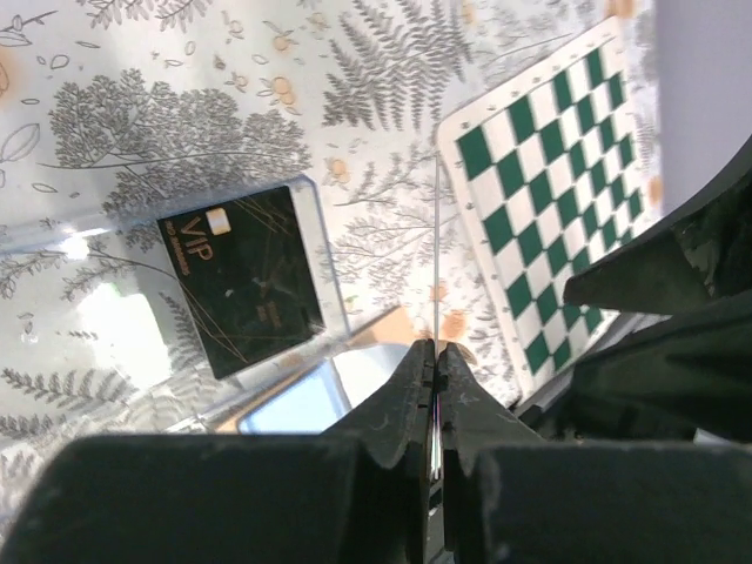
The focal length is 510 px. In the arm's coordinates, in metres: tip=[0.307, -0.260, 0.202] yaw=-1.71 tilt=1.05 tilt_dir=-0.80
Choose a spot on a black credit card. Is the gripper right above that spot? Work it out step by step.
Black credit card: at (233, 240)
Where the gripper would land: (226, 301)
Offset right in the picture ≈ 0.005 m
Offset up in the picture ≈ 0.030 m
Picture right, in the arm's axes = (cos(yaw), sin(yaw)) = (cos(-1.71), sin(-1.71)) = (-0.139, -0.990)
Picture up, in the arm's axes = (-sin(yaw), cos(yaw)) = (0.990, -0.139)
Move = offset right · picture right + offset up · picture up = 0.005 · (-0.139, -0.990) + 0.030 · (0.990, -0.139) = (0.029, -0.009) m
New position = tip + move = (0.307, -0.260) + (0.029, -0.009) = (0.336, -0.269) m
Length of the move = √(0.029² + (-0.009)²) = 0.030 m
Lined up (within 0.02 m)? 0.030 ≥ 0.02, so no
